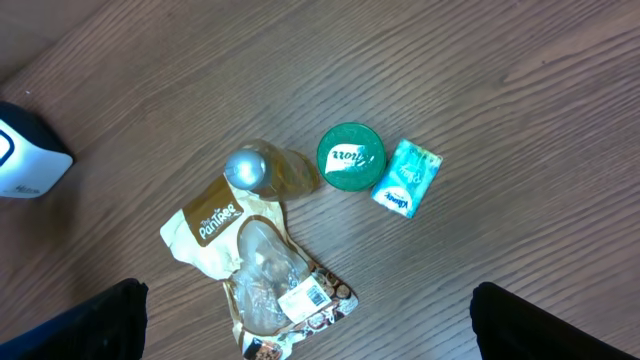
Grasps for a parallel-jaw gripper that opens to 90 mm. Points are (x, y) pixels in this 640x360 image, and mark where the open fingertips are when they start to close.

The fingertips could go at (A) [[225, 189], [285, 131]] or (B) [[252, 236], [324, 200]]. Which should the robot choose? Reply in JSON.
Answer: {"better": "A", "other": "misses"}

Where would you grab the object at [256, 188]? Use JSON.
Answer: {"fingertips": [[263, 206], [269, 129]]}

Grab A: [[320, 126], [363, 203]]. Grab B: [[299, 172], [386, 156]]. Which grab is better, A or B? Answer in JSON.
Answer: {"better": "A", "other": "blocked"}

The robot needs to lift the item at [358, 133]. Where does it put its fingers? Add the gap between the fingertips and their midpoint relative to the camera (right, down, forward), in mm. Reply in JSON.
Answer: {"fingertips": [[343, 202], [350, 114]], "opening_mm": 90, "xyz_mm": [30, -20, 330]}

